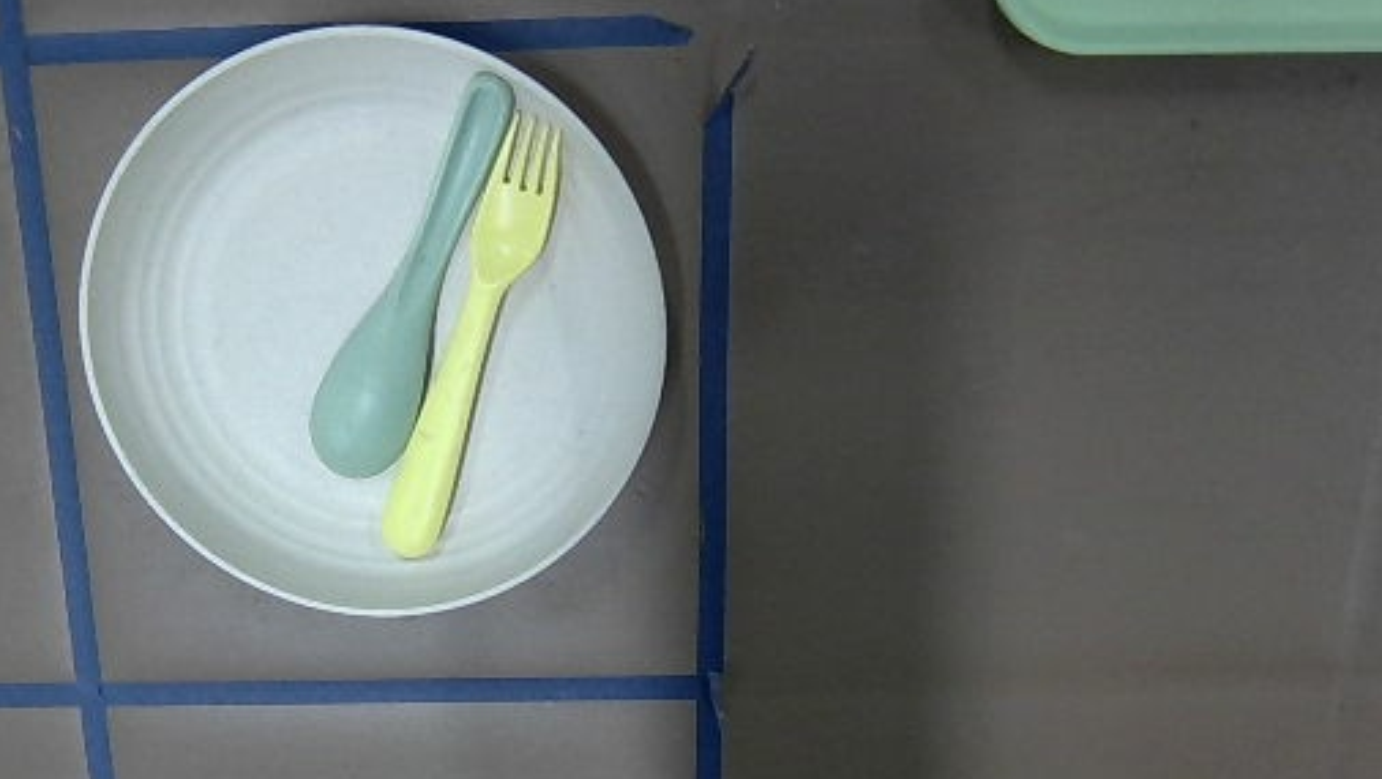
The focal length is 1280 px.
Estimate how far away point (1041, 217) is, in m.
0.444
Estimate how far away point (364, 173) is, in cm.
44.6
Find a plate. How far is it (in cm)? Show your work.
Pixel: (263, 206)
Edge pixels: (80, 321), (665, 321)
Size in pixels = 665 − 80 = 585 px
True size ≈ 20.3 cm
Distance = focal length × true size / size in pixels = 1280 × 20.3 / 585 = 44.4 cm
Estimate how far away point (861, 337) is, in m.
0.457
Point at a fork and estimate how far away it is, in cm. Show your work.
Pixel: (517, 206)
Edge pixels: (401, 555), (544, 125)
Size in pixels = √((544 − 401)² + (555 − 125)²) = 453 px
True size ≈ 16.2 cm
Distance = focal length × true size / size in pixels = 1280 × 16.2 / 453 = 45.8 cm
